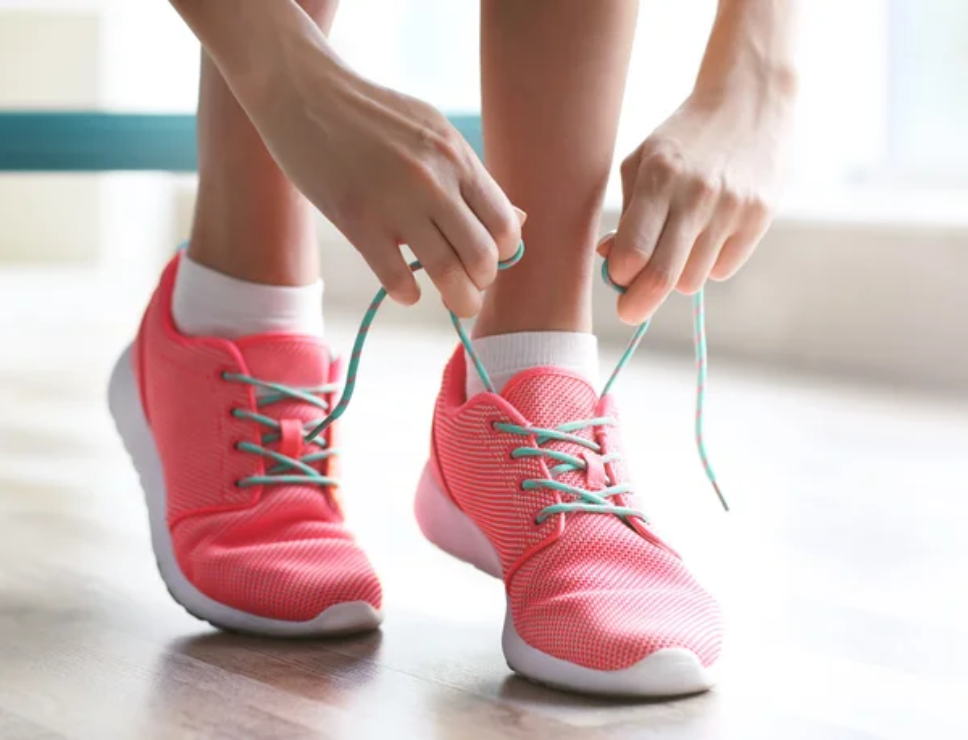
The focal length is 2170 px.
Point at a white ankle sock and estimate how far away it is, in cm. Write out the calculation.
Position in the image: (241, 305)
Endpoints: (171, 297), (321, 315)
Size in the image = sqrt((321 - 171)^2 + (315 - 297)^2) = 151 px
True size ≈ 9.0 cm
Depth = focal length * true size / size in the image = 2170 * 9.0 / 151 = 129.3 cm
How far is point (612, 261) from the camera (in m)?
1.092
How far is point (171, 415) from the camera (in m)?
1.287
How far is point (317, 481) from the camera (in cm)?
125.0
